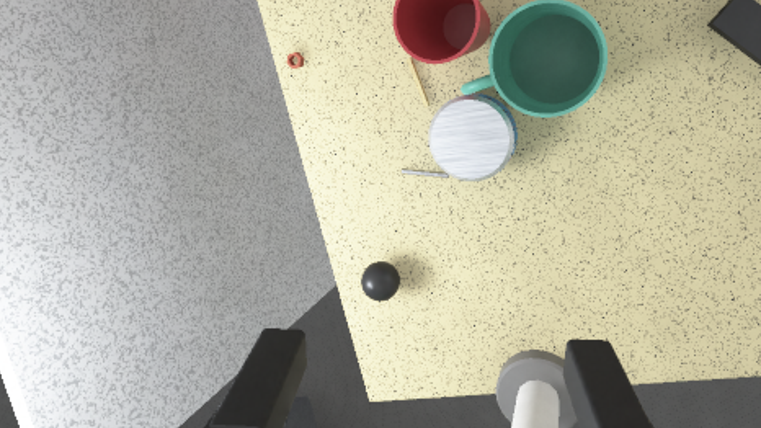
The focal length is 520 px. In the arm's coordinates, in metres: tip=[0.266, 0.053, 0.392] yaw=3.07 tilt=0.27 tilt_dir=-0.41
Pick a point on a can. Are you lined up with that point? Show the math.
Can: pixel (472, 138)
Where the gripper would land: (545, 135)
Error right in the image ≈ -0.067 m
Error up in the image ≈ -0.002 m
Image right, in the arm's axes = (cos(yaw), sin(yaw)) = (cos(3.07), sin(3.07)) = (-0.997, 0.072)
Image up, in the arm's axes = (-sin(yaw), cos(yaw)) = (-0.072, -0.997)
Move = error right × image right + error up × image up = -0.067 × (-0.997, 0.072) + (-0.002) × (-0.072, -0.997) = (0.067, -0.003) m
New position = tip + move = (0.266, 0.053) + (0.067, -0.003) = (0.333, 0.050) m
Length of the move = √(0.067² + (-0.003)²) = 0.067 m
Lined up (within 0.02 m)? 0.067 ≥ 0.02, so no
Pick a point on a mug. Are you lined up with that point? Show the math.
Mug: pixel (546, 59)
Where the gripper would land: (545, 135)
Error right in the image ≈ -0.004 m
Error up in the image ≈ 0.074 m
Image right, in the arm's axes = (cos(yaw), sin(yaw)) = (cos(3.07), sin(3.07)) = (-0.997, 0.072)
Image up, in the arm's axes = (-sin(yaw), cos(yaw)) = (-0.072, -0.997)
Move = error right × image right + error up × image up = -0.004 × (-0.997, 0.072) + 0.074 × (-0.072, -0.997) = (-0.001, -0.074) m
New position = tip + move = (0.266, 0.053) + (-0.001, -0.074) = (0.265, -0.021) m
Length of the move = √((-0.001)² + (-0.074)²) = 0.074 m
Lined up (within 0.02 m)? 0.074 ≥ 0.02, so no
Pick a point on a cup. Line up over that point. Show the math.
Cup: pixel (440, 18)
Where the gripper would land: (545, 135)
Error right in the image ≈ -0.107 m
Error up in the image ≈ 0.111 m
Image right, in the arm's axes = (cos(yaw), sin(yaw)) = (cos(3.07), sin(3.07)) = (-0.997, 0.072)
Image up, in the arm's axes = (-sin(yaw), cos(yaw)) = (-0.072, -0.997)
Move = error right × image right + error up × image up = -0.107 × (-0.997, 0.072) + 0.111 × (-0.072, -0.997) = (0.099, -0.118) m
New position = tip + move = (0.266, 0.053) + (0.099, -0.118) = (0.365, -0.065) m
Length of the move = √(0.099² + (-0.118)²) = 0.154 m
Lined up to begin with (within 0.02 m)? 0.154 ≥ 0.02, so no
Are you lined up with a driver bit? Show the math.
Driver bit: pixel (425, 173)
Where the gripper would land: (545, 135)
Error right in the image ≈ -0.122 m
Error up in the image ≈ -0.048 m
Image right, in the arm's axes = (cos(yaw), sin(yaw)) = (cos(3.07), sin(3.07)) = (-0.997, 0.072)
Image up, in the arm's axes = (-sin(yaw), cos(yaw)) = (-0.072, -0.997)
Move = error right × image right + error up × image up = -0.122 × (-0.997, 0.072) + (-0.048) × (-0.072, -0.997) = (0.125, 0.039) m
New position = tip + move = (0.266, 0.053) + (0.125, 0.039) = (0.391, 0.092) m
Length of the move = √(0.125² + 0.039²) = 0.131 m
Lined up (within 0.02 m)? 0.131 ≥ 0.02, so no
